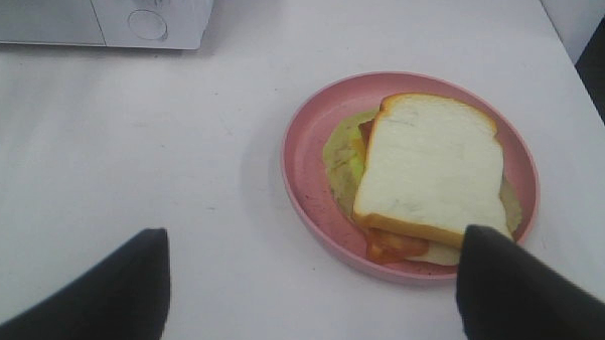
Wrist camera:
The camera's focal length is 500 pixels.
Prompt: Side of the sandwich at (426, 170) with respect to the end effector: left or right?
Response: Should be right.

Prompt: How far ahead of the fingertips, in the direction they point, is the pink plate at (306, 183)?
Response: 28.1 centimeters ahead.

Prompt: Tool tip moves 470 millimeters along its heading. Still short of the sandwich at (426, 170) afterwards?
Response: no

